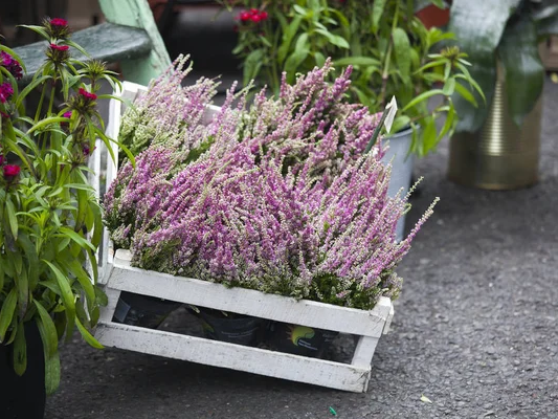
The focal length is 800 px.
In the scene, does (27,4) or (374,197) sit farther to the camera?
(27,4)

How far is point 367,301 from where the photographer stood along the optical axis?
6.48 ft

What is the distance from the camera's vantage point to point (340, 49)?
9.62 ft

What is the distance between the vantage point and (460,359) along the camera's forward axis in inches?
91.5

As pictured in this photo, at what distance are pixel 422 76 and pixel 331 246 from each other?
1110 millimetres

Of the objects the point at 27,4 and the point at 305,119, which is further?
the point at 27,4

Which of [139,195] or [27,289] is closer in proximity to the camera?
[27,289]

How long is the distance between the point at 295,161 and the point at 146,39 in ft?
2.79

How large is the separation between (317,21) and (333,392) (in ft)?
4.30

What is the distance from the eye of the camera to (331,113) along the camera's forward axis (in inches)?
94.8

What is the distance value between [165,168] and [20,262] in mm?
568

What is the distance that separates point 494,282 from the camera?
2818 millimetres

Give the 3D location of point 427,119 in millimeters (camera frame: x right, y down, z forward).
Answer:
(560, -337, 3038)

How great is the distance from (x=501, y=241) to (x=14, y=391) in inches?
79.5

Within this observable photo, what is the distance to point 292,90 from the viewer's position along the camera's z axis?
2.36 metres

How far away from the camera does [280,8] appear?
2.95 m

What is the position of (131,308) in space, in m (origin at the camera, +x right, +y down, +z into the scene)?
(-0.37, 0.25, 2.02)

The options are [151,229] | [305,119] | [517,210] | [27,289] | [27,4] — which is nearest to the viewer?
[27,289]

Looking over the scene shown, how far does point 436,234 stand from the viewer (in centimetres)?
321

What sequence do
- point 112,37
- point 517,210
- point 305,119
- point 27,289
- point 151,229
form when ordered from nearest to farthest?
point 27,289
point 151,229
point 305,119
point 112,37
point 517,210

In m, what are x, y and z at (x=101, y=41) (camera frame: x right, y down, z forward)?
(-0.61, -0.58, 2.75)

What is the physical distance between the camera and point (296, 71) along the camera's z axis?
2878 mm

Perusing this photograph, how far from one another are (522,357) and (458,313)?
0.32 m
